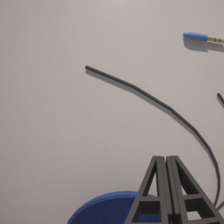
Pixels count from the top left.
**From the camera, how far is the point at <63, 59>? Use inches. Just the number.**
8.2

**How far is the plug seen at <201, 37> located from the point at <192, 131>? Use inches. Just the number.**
4.9

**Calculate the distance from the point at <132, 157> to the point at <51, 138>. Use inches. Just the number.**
4.1

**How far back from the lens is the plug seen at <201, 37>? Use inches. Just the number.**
7.4

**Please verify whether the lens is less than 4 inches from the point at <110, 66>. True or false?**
false

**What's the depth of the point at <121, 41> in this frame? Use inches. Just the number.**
8.1

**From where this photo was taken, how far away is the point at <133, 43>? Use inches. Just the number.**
8.0

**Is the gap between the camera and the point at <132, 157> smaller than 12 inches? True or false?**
true

